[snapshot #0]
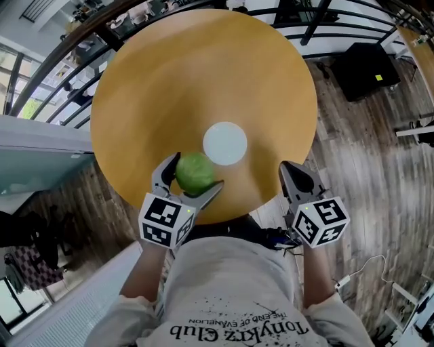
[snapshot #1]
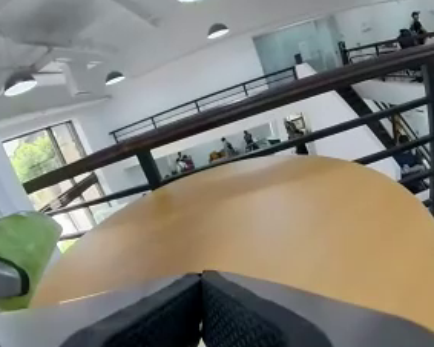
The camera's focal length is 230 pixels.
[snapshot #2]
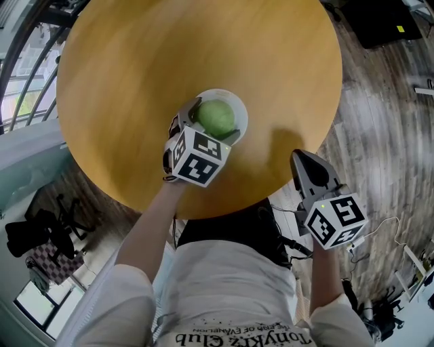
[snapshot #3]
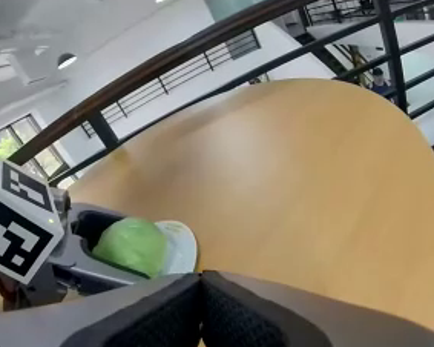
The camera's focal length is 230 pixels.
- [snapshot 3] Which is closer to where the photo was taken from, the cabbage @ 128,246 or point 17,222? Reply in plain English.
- That's point 17,222.
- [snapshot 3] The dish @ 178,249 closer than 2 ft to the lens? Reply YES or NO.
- YES
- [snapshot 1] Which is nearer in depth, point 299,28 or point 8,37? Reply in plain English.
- Point 8,37, by the look of it.
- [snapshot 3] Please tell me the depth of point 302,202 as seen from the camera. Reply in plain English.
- Roughly 0.9 ft.
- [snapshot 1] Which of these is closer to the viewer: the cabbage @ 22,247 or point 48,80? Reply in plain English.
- The cabbage @ 22,247 is closer to the camera.
